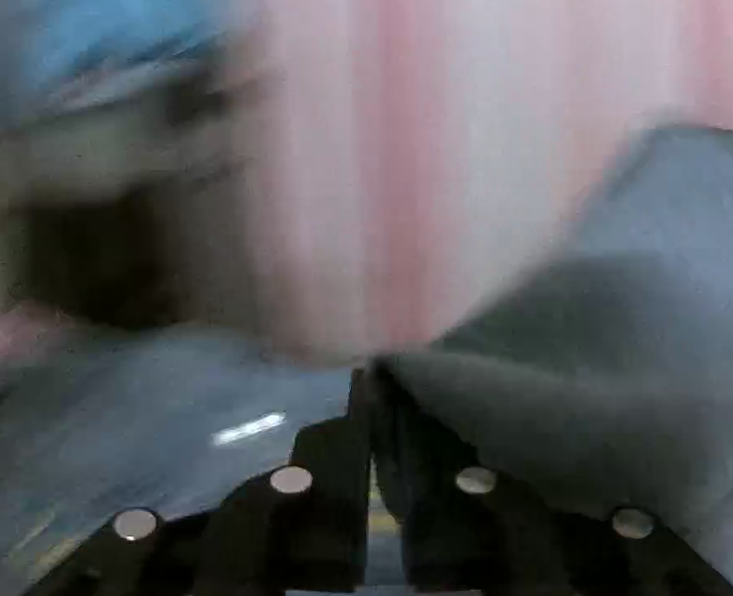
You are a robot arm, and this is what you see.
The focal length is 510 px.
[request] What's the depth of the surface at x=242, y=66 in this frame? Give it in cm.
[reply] Estimated at 71.6 cm.
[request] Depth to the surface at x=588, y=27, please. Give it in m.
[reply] Around 0.598 m.
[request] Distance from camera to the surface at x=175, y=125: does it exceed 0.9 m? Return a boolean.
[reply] false
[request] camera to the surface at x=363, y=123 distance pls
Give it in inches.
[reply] I'd say 28.9 in.
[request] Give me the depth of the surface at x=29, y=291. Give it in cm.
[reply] Roughly 82.6 cm from the viewpoint.
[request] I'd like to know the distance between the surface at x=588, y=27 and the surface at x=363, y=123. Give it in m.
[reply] About 0.368 m, straight-line.
